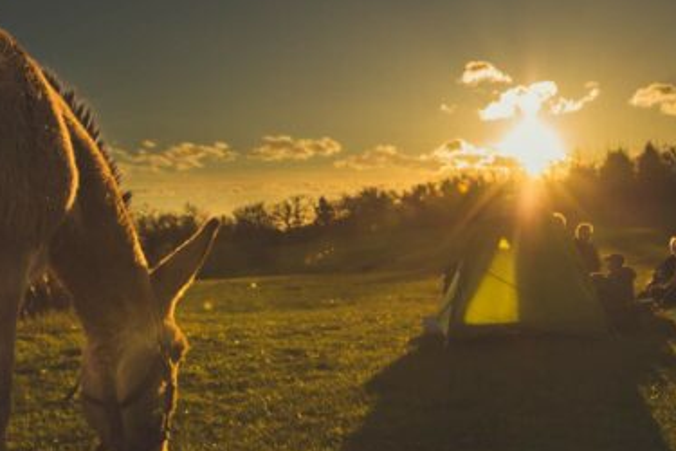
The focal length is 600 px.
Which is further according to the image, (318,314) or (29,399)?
(318,314)

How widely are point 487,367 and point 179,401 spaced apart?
15.2 feet

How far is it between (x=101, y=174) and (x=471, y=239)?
7987mm

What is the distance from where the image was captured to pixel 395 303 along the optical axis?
22494 millimetres

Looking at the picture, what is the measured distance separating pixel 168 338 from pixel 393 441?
2.94 m

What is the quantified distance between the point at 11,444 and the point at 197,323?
12.6m

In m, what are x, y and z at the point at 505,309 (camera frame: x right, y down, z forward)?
(3.04, 1.53, 10.64)

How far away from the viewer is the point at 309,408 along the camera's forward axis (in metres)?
7.80

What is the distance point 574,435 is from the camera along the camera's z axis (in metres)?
6.10

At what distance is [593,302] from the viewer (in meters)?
10.9

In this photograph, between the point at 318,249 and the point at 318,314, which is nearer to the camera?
the point at 318,314

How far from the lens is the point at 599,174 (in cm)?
7519

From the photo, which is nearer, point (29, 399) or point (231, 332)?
point (29, 399)

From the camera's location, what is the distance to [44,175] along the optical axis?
3.53 meters

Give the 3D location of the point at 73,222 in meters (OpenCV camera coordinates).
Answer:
(-1.76, -0.01, 4.05)

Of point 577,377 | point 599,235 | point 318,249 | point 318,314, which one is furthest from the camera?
point 318,249

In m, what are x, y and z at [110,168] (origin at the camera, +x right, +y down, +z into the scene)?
(-1.70, -0.42, 4.59)

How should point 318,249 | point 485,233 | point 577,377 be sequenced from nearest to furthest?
point 577,377, point 485,233, point 318,249

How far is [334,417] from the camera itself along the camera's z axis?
288 inches

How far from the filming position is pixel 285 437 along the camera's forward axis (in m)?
6.59

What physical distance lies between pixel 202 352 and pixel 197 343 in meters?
1.38

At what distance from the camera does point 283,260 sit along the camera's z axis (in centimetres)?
7049

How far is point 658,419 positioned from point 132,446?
5.65 m
